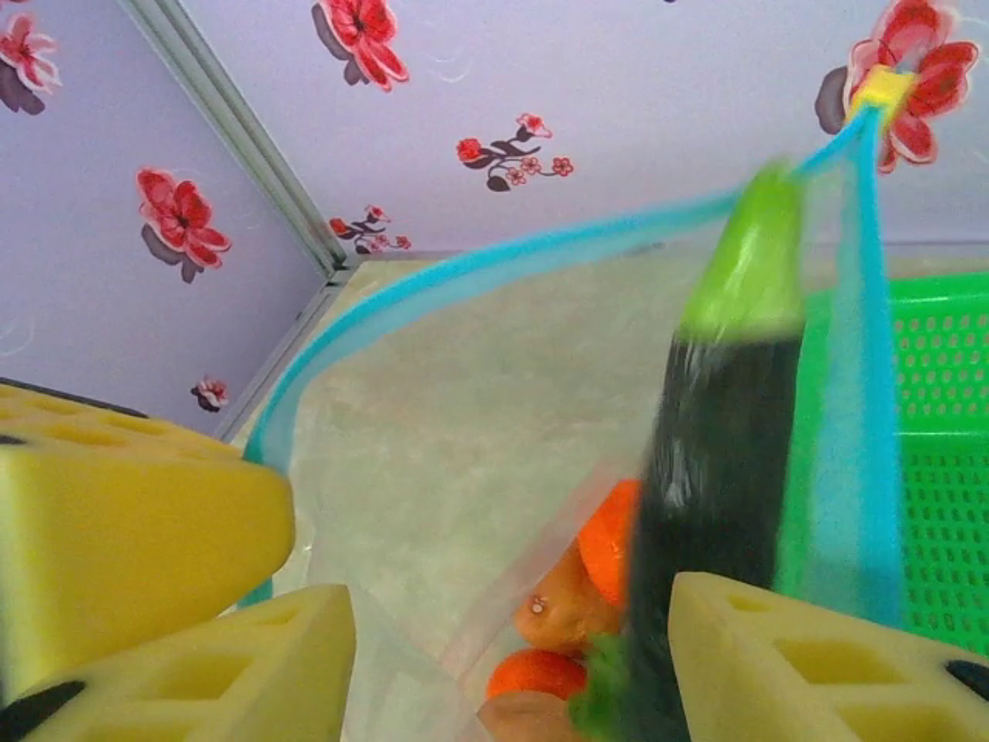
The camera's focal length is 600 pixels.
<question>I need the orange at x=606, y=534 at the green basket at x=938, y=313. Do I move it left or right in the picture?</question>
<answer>Right</answer>
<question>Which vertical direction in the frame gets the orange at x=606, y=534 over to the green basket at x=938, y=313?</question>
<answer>Up</answer>
